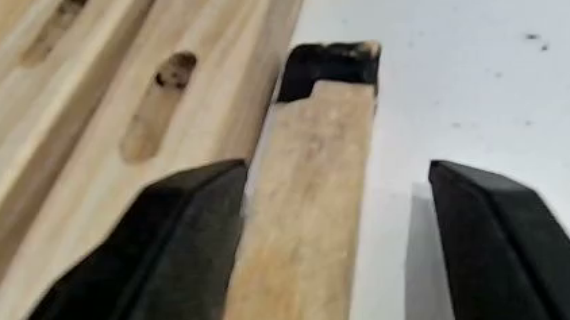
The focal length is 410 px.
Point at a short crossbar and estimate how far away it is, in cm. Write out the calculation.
Location: (307, 218)
Edges: (240, 241), (354, 267)
Span in pixels = sqrt((354 - 240)^2 + (267 - 241)^2) = 117 px
True span: about 2.6 cm
Depth = focal length * true span / span in pixels = 410 * 2.6 / 117 = 9.1 cm
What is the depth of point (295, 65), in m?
0.117
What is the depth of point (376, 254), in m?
0.100
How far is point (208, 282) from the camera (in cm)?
7.8
